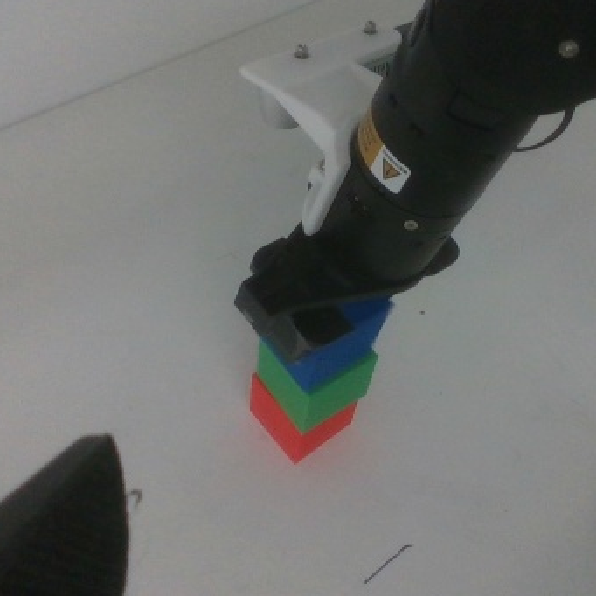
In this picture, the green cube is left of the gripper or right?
Left.

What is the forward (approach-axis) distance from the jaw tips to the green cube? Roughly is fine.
Around 290 mm.

